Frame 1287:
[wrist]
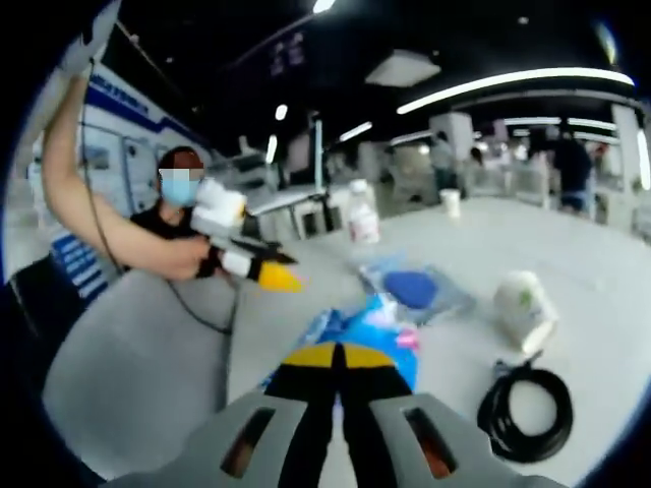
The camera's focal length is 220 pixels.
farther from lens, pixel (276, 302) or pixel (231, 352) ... pixel (276, 302)
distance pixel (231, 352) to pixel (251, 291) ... 18.5 cm
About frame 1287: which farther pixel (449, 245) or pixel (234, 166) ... pixel (234, 166)
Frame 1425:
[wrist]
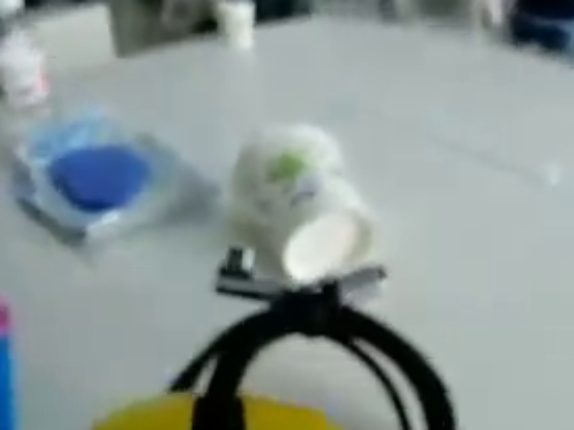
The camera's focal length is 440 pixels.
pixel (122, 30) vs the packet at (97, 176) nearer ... the packet at (97, 176)
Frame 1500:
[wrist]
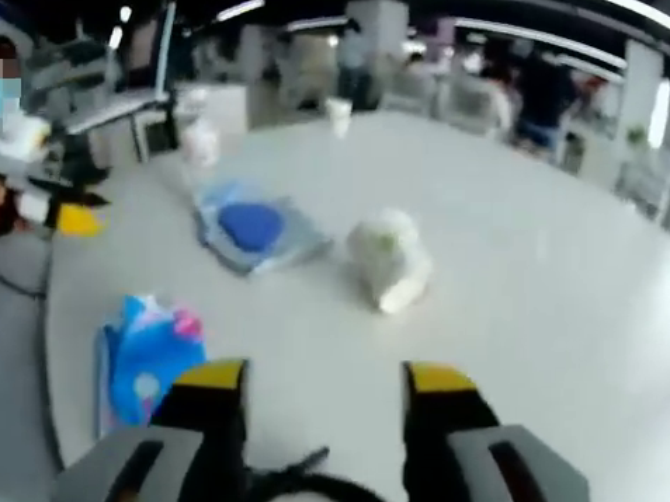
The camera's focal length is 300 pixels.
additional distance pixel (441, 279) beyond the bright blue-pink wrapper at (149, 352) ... 12.7 cm
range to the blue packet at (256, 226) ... 36.2 cm
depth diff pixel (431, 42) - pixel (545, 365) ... 243.8 cm
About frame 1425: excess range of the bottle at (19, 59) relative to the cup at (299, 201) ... 11.3 cm
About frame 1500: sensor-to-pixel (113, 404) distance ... 16.7 cm
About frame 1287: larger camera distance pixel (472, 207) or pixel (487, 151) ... pixel (487, 151)
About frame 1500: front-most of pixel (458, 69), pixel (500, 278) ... pixel (500, 278)
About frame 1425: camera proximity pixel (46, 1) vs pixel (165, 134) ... pixel (165, 134)
